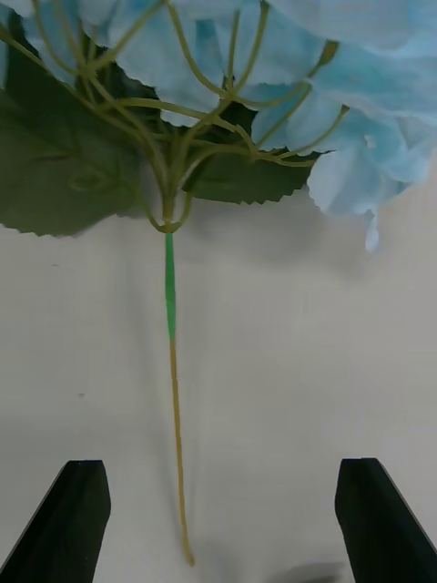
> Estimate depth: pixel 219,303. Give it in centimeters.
roughly 17.4 cm
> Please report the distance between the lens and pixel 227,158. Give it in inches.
roughly 6.0 in
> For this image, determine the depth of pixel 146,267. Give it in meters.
roughly 0.166 m
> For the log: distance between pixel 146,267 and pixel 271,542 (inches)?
roughly 7.1 in
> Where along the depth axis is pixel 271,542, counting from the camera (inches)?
roughly 8.4 in
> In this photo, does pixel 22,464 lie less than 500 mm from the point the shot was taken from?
yes
